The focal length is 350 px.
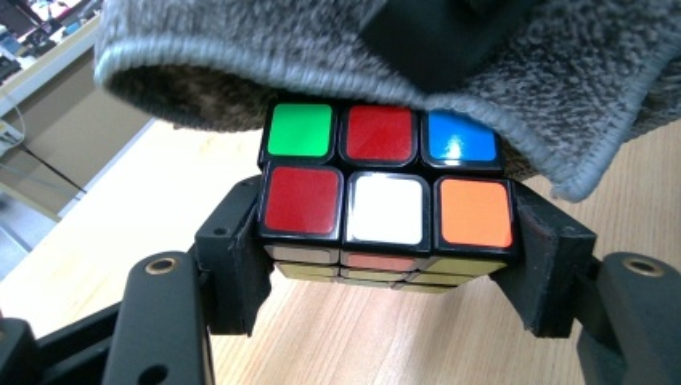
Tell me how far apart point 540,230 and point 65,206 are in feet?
5.548

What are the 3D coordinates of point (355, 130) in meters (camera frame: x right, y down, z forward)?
(0.004, -0.015, 0.085)

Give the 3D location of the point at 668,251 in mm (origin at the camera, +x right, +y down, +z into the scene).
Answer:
(139, 25, 145)

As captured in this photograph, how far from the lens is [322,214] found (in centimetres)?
7.8

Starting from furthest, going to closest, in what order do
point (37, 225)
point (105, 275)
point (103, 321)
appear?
point (37, 225) → point (105, 275) → point (103, 321)

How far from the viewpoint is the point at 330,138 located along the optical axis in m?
0.085

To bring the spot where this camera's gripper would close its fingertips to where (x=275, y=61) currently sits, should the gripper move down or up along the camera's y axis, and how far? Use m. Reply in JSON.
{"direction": "up", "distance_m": 0.040}

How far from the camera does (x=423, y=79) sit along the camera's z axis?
0.075 m

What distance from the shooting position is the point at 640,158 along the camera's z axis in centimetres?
17.4

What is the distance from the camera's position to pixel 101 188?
0.454 meters

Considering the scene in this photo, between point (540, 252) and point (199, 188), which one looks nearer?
point (540, 252)

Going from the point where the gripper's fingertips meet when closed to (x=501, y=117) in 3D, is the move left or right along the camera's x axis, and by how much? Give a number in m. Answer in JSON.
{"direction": "right", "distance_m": 0.034}

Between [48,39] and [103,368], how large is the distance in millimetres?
1870

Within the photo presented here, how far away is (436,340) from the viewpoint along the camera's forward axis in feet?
0.532

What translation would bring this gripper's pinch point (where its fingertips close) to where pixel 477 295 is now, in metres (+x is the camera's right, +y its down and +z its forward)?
(0.056, 0.044, 0.054)

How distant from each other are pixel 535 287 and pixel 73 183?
1656mm

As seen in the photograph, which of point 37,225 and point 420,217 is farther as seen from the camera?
point 37,225

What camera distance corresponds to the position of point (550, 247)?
0.069 m

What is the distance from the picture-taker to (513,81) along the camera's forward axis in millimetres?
87

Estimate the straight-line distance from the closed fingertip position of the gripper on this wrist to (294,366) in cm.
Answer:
11.7

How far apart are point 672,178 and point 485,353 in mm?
121

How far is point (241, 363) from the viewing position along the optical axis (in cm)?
20.0

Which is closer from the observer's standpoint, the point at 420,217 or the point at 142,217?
the point at 420,217

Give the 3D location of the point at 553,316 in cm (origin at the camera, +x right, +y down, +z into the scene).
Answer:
(4.6, 2.7, 7.4)

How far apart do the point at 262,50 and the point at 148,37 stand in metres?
0.027

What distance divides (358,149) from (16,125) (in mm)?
1586

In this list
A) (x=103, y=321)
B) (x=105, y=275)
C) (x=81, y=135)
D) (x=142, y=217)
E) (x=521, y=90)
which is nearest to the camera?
(x=103, y=321)
